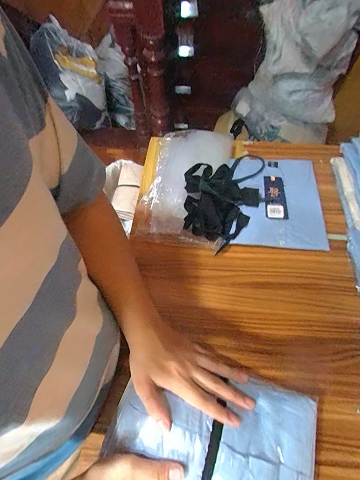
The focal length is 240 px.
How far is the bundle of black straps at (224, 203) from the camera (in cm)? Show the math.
Opposite edges: (220, 165), (220, 250)
Real span ≈ 20.4 cm
Apparent span = 250 - 165 = 85 px
Depth = focal length × real span / apparent span = 240 × 20.4 / 85 = 57.6 cm
